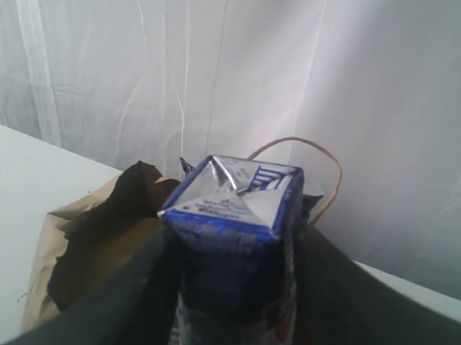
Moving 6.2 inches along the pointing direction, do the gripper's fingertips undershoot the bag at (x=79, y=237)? no
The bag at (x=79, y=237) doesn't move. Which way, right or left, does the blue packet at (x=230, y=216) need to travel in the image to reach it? left
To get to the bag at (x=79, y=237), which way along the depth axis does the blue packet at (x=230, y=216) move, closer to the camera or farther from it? farther
